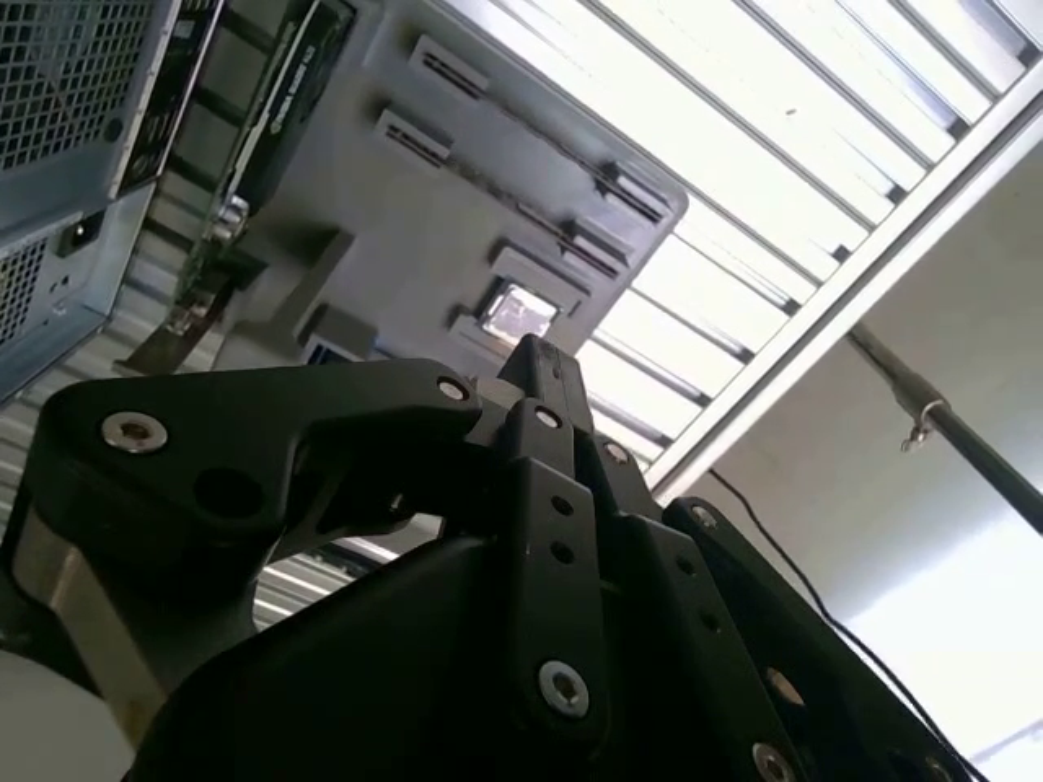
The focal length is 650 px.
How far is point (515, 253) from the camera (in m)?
0.345
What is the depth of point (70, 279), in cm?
33.3
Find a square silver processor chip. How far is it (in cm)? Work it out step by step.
Location: (515, 313)
Edges: (492, 302), (544, 332)
Apparent size = √((544 - 492)² + (332 - 302)²) = 60 px
Real size ≈ 3.4 cm
Depth = focal length × real size / apparent size = 650 × 3.4 / 60 = 36.8 cm
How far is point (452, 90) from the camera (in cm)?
30.4
